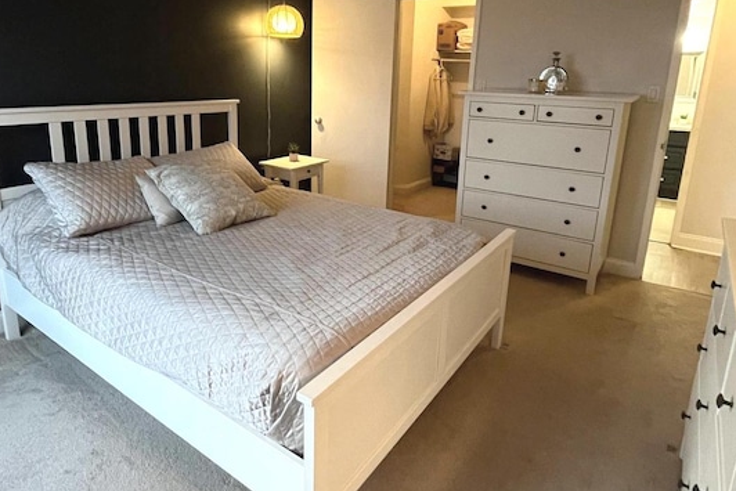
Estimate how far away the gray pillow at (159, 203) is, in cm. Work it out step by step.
Edges: (136, 176), (175, 224)
Actual span ~ 31.2 cm
Span in pixels = sqrt((175 - 136)**2 + (224 - 176)**2) = 62 px
Focal length ~ 580 px
Depth = focal length * actual span / span in pixels = 580 * 31.2 / 62 = 291.9 cm
